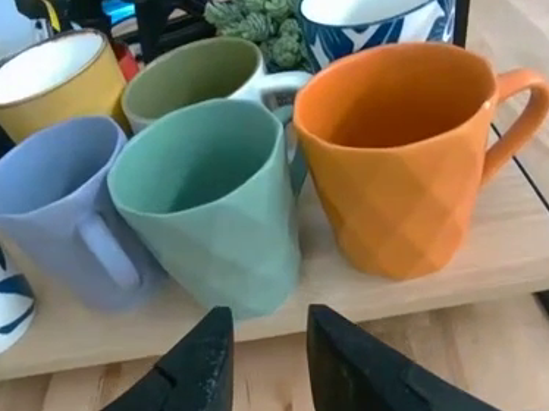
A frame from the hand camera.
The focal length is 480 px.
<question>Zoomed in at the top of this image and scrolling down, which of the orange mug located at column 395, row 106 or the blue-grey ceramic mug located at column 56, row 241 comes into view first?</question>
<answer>the orange mug</answer>
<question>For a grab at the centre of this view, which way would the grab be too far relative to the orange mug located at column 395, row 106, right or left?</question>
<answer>left</answer>
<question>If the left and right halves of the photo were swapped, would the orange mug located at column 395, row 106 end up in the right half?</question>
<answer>no</answer>
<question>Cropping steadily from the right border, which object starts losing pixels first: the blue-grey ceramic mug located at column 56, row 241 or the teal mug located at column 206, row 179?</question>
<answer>the teal mug</answer>
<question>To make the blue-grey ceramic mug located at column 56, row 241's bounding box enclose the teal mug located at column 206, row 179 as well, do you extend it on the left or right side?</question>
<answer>right</answer>
